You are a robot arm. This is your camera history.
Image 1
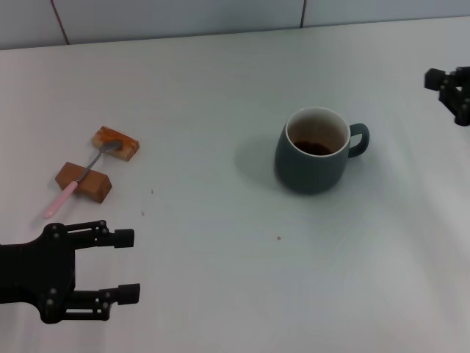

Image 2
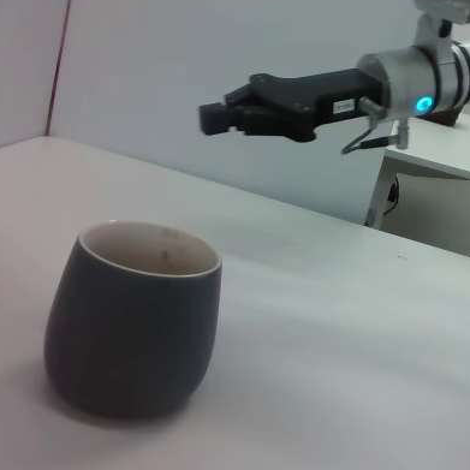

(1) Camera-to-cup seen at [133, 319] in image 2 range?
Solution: roughly 38.0 cm
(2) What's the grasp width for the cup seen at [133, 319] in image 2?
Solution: roughly 8.9 cm
